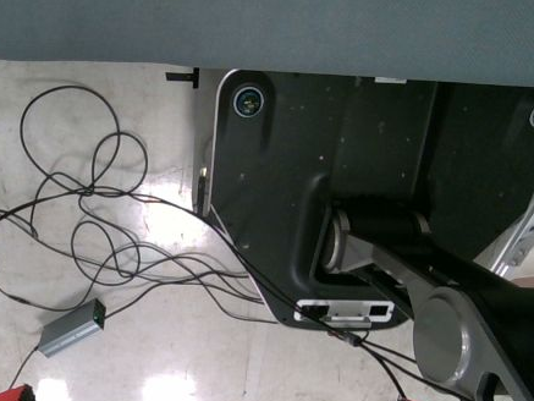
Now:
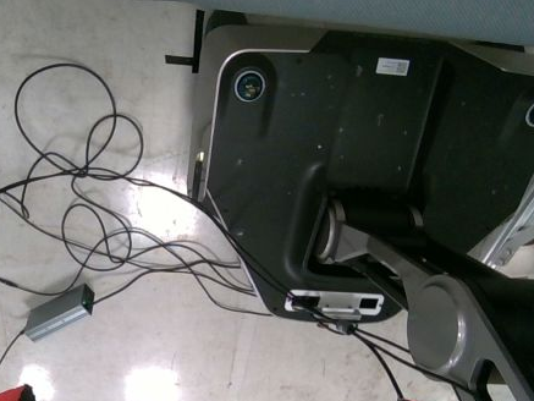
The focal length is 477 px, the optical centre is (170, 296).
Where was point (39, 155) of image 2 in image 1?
[45, 176]
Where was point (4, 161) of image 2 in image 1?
[12, 183]
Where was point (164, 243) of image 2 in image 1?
[172, 256]
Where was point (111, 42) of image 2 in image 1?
[112, 62]
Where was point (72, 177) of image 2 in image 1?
[79, 196]
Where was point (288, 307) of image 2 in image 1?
[298, 317]
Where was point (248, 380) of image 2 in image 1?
[263, 388]
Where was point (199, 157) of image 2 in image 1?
[202, 172]
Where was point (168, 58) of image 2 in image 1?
[168, 75]
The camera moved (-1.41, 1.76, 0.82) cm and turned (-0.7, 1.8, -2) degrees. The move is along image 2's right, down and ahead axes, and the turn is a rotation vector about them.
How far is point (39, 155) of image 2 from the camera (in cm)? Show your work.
Same point in image 1: (45, 176)
Lens distortion: small
Corrected for the turn = (45, 176) rotated by (0.7, -1.8, 2) degrees = (33, 164)
Shift in y = 164 - 155 = 9 px, too small to triangulate
Depth ≈ 111.9 cm
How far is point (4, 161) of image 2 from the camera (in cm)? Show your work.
Same point in image 1: (12, 183)
Lens distortion: small
Corrected for the turn = (12, 183) rotated by (0.7, -1.8, 2) degrees = (-1, 170)
Shift in y = 170 - 161 = 9 px, too small to triangulate
Depth ≈ 112.8 cm
